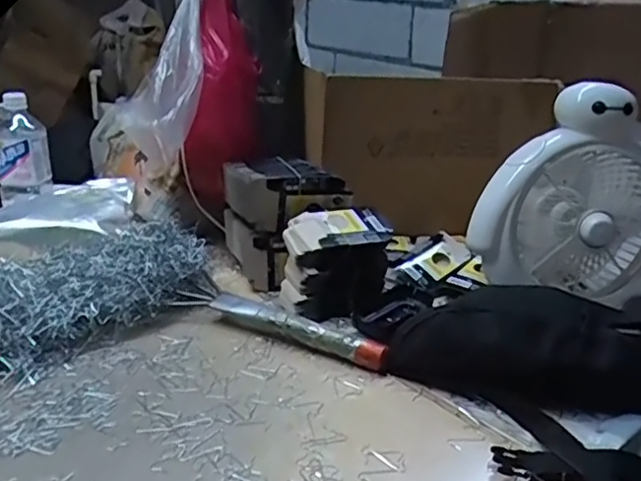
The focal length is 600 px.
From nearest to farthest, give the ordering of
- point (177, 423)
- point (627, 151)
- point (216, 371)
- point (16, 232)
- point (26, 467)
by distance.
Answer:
1. point (26, 467)
2. point (177, 423)
3. point (216, 371)
4. point (627, 151)
5. point (16, 232)

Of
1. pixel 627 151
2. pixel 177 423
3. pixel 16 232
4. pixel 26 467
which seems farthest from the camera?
pixel 16 232

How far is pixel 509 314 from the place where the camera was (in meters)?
0.570

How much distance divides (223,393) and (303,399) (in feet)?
0.258

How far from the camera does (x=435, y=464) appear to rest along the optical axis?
507mm

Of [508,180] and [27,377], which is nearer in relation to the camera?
[27,377]

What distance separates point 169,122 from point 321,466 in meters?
0.439

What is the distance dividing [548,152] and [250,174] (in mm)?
356

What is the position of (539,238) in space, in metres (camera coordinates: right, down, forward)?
(0.267, -0.003, 0.728)

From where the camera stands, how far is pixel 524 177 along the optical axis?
2.294 feet

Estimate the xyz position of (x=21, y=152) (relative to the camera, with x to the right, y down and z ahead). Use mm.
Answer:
(-447, -132, 897)

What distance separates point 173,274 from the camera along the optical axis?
2.274 ft

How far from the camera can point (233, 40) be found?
77.9 cm

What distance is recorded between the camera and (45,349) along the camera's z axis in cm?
60.1

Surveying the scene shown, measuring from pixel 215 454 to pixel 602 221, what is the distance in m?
0.478

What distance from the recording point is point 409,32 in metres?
2.232

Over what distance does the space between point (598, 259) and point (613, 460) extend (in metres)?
0.338

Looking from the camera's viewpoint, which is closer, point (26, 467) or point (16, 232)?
point (26, 467)

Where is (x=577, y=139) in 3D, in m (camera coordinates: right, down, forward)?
(0.292, -0.115, 0.674)

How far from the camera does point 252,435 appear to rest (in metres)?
0.529

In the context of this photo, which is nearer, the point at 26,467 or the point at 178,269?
the point at 26,467

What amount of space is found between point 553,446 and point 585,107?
0.364 m

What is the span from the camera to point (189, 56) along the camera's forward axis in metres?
0.736
